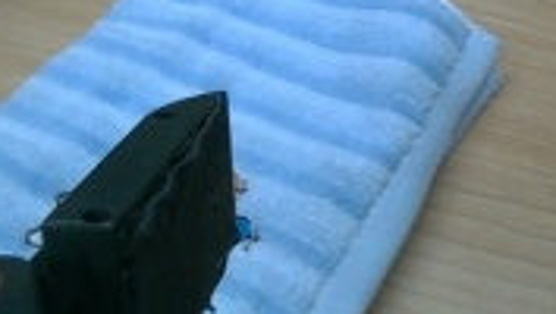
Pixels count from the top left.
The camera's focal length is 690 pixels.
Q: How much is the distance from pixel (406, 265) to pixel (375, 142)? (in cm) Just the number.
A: 4
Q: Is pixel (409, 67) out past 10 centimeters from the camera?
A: Yes.
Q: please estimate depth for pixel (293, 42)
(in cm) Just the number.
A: 24
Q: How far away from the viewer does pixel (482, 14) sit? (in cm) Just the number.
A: 26
